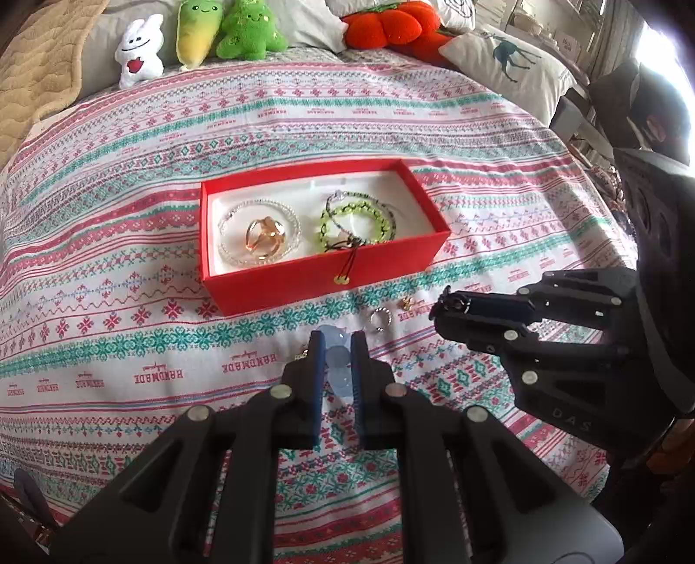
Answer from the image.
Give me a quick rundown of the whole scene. A red box with a white interior sits on a patterned fabric printed with red and green bands, holding a few bracelets and a rose-gold coloured piece. Small jewelry lies on the fabric in front of it, with a black gripper at the bottom and another at the right. Plush toys and cushions are along the back.
How far is the open red box at x=321, y=277 to the spot at pixel x=316, y=192 (cm)? Leave out the unit. 8
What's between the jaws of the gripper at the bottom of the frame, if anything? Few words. a translucent pale blue object
Camera-to-spot at x=406, y=302 range (cm)? Leave out the unit. 21
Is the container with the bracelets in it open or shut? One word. Open
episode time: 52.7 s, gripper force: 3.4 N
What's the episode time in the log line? The episode time is 52.7 s.
what is distance between the spot at x=406, y=302 and the spot at pixel x=288, y=288
(in cm) Leave out the unit. 10
